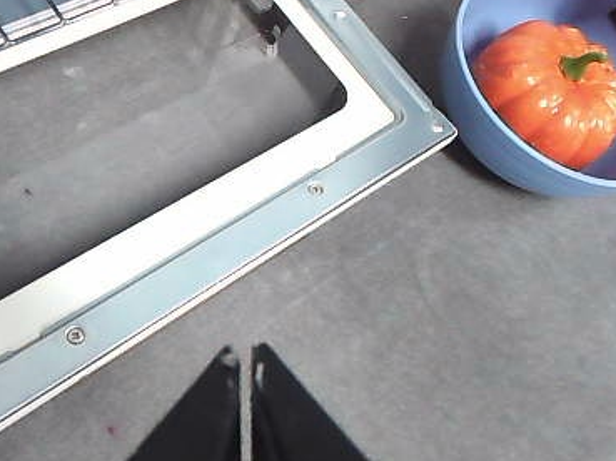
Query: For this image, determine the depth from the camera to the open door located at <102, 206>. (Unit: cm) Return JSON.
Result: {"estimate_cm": 34.3}
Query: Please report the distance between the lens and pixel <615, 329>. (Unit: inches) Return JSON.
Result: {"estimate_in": 16.2}
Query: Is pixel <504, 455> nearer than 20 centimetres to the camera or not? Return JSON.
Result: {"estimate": false}
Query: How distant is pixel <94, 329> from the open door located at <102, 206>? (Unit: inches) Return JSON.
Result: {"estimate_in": 3.3}
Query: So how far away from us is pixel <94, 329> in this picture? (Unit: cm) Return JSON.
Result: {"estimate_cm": 27.7}
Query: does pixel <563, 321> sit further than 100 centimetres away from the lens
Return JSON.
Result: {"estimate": false}
